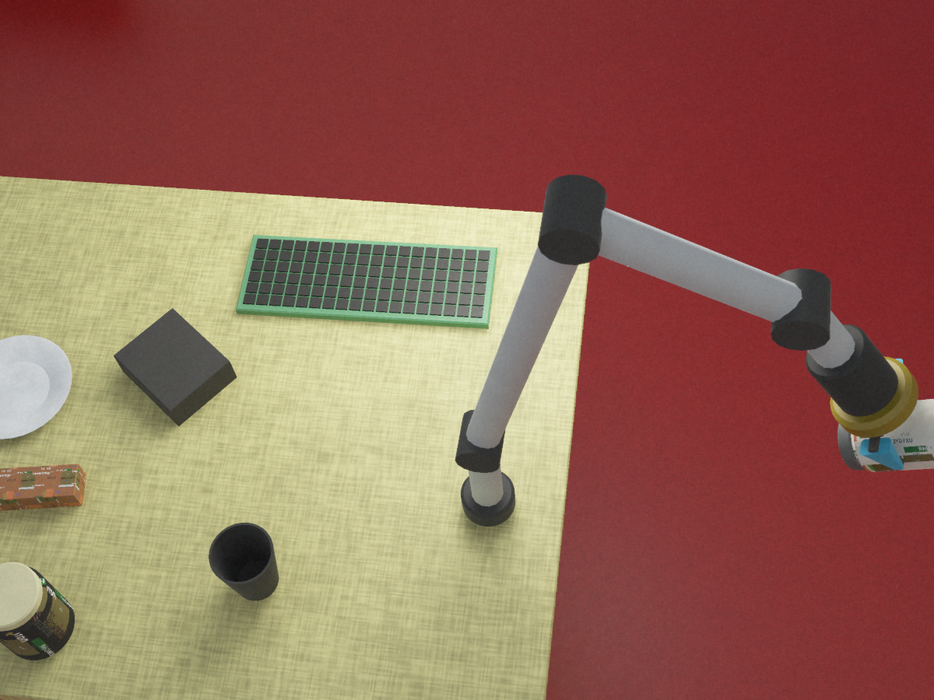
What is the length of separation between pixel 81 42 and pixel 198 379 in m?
1.810

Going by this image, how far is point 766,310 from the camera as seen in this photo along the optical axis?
45.28 inches

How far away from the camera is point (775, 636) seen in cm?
234.4

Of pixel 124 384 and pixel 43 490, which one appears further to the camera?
pixel 124 384

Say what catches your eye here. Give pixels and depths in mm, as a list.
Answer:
- box (175, 366): 1726 mm
- keyboard (369, 281): 1810 mm

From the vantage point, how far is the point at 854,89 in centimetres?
297.3

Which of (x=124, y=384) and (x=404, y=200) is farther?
(x=404, y=200)

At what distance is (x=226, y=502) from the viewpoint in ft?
5.485

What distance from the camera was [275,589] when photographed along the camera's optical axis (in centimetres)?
160.6

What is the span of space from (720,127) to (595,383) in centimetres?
73.0

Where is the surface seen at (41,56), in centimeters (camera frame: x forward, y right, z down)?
(319.8, -106.0, -73.2)

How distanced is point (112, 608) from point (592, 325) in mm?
1356

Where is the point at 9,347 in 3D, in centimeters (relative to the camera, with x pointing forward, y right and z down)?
(179.9, -64.1, -0.4)

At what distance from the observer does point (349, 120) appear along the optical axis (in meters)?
3.028

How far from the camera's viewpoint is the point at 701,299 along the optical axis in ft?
8.911

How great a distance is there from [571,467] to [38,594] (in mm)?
1264

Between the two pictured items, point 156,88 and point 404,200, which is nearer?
point 404,200

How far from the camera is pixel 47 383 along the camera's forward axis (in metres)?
1.775
